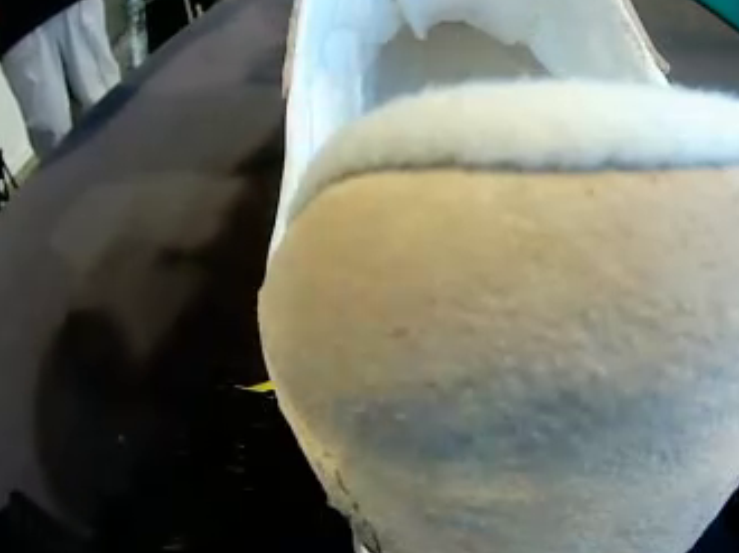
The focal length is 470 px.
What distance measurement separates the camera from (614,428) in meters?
0.044

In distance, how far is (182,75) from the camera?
405 mm

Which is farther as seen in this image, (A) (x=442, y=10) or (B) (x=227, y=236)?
(B) (x=227, y=236)

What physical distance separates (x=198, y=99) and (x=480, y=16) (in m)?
0.278

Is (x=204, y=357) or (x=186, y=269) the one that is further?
(x=186, y=269)

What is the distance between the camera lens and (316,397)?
0.186 ft

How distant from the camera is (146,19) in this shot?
2307mm

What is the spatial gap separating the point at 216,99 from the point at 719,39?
1.387ft

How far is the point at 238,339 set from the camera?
0.582ft

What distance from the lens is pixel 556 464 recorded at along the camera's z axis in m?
0.047

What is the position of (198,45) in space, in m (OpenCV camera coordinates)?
(-0.212, -0.239, 0.467)

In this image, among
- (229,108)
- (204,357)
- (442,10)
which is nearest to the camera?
(442,10)

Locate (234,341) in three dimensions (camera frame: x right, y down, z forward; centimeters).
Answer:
(-5.3, 2.6, 17.7)

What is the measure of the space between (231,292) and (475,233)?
16.5 cm

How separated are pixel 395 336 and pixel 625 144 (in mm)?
31

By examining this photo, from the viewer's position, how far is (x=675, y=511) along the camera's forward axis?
47 millimetres

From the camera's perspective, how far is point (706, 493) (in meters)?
0.046

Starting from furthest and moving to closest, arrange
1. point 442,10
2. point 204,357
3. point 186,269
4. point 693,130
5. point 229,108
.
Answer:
1. point 229,108
2. point 186,269
3. point 204,357
4. point 442,10
5. point 693,130

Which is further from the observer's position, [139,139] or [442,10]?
[139,139]

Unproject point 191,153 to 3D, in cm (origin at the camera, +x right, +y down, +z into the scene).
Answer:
(-12.0, -7.2, 28.6)

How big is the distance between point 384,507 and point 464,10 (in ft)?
0.502

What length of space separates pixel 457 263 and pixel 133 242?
23.4 centimetres

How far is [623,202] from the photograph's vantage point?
0.042 meters
